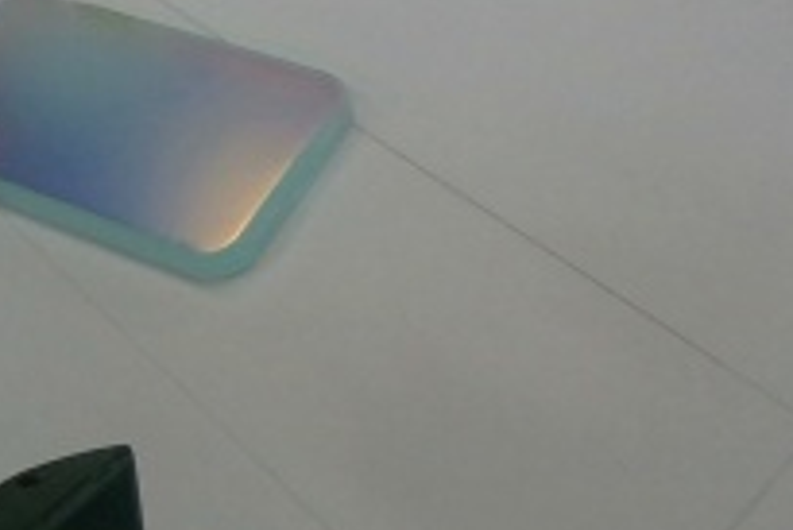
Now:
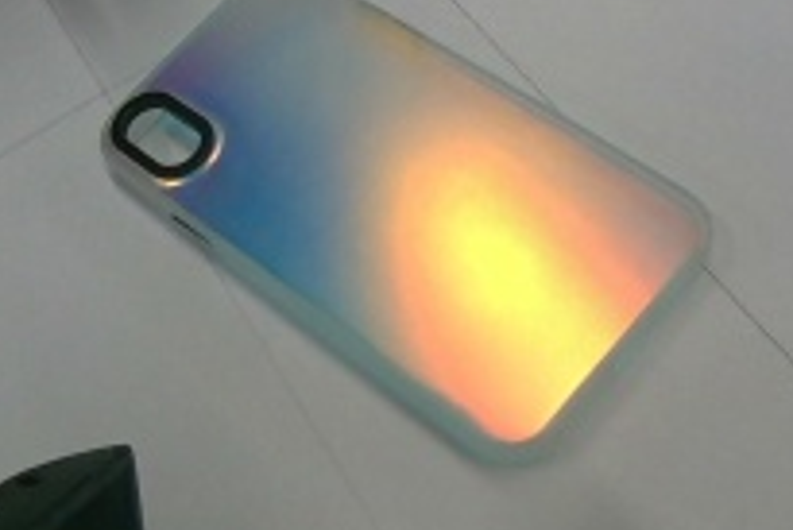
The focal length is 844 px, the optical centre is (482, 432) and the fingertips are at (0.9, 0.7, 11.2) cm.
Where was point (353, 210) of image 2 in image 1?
[89, 135]
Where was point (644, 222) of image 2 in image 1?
[296, 96]
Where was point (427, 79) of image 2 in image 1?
[133, 40]
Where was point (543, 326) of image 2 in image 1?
[230, 175]
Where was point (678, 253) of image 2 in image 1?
[325, 111]
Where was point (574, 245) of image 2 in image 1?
[248, 121]
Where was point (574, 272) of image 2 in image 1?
[249, 137]
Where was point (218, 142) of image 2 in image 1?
out of view
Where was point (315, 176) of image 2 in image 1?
[58, 120]
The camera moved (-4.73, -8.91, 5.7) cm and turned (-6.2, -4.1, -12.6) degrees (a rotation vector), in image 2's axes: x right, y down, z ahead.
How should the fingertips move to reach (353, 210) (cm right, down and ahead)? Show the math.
Same point in image 1: (89, 135)
Lens distortion: small
With the camera's turn undone = (89, 135) rotated by (6.2, 4.1, 12.6) degrees = (227, -37)
Parallax in y = -37 - 210 = -247 px
Pixels from centre = -37 - 432 = -469 px
Depth = (focal length * move down - pixels from centre * move ahead) / parallax = (844 * (-8.91) - (-469) * 5.7) / (-247) = (-7520.04 - (-2673.3)) / (-247) = -4846.74 / (-247) = 19.6 cm
Right of the camera = (x - centre x) * depth / focal length = (353 - 482) * 19.6 / 844 = -3.0 cm
Down from the camera = (y - centre y) * depth / focal length = (210 - 432) * 19.6 / 844 = -5.2 cm
From the fingertips = (right, down, depth) - fingertips = (-3.0, -5.2, 19.6) - (0.9, 0.7, 11.2) = (-3.9, -5.9, 8.4) cm
Between the fingers? no
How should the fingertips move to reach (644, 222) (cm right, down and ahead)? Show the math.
Same point in image 1: (296, 96)
Lens distortion: small
With the camera's turn undone = (296, 96) rotated by (6.2, 4.1, 12.6) degrees = (441, -38)
Parallax in y = -38 - 222 = -260 px
Pixels from centre = -38 - 432 = -470 px
Depth = (focal length * move down - pixels from centre * move ahead) / parallax = (844 * (-8.91) - (-470) * 5.7) / (-260) = (-7520.04 - (-2679)) / (-260) = -4841.04 / (-260) = 18.6 cm
Right of the camera = (x - centre x) * depth / focal length = (644 - 482) * 18.6 / 844 = 3.6 cm
Down from the camera = (y - centre y) * depth / focal length = (222 - 432) * 18.6 / 844 = -4.6 cm
From the fingertips = (right, down, depth) - fingertips = (3.6, -4.6, 18.6) - (0.9, 0.7, 11.2) = (2.7, -5.3, 7.4) cm
Between the fingers? no
